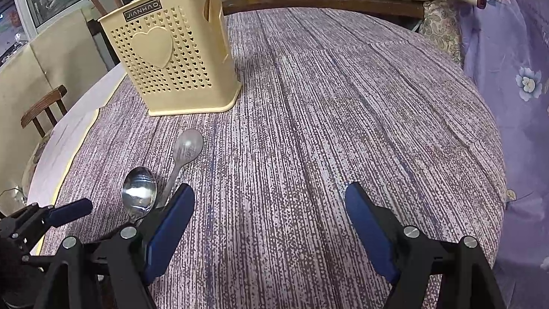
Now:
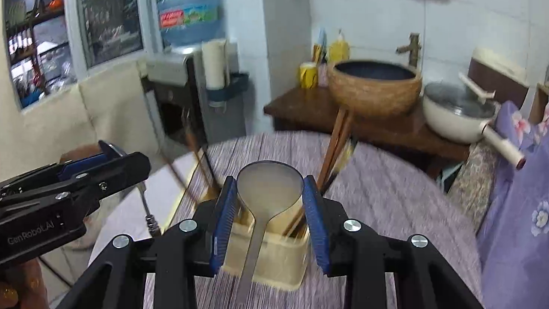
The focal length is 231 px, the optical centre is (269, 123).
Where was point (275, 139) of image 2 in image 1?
hidden
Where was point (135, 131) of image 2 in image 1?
[89, 75]
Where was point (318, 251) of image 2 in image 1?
on the gripper
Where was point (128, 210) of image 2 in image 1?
[72, 114]
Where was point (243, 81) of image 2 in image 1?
out of view
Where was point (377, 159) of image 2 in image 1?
[318, 12]
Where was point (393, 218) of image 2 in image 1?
[342, 40]
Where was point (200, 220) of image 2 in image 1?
on the gripper
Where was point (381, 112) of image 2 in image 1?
out of view
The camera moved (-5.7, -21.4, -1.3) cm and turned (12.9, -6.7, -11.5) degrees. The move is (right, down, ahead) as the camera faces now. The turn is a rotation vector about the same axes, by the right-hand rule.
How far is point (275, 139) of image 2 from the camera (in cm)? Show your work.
Match in image 1: hidden, so can't triangulate
Depth ~ 68.1 cm
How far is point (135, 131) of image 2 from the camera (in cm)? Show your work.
Match in image 1: (89, 75)
Lens distortion: too large to triangulate
Depth ~ 95.2 cm
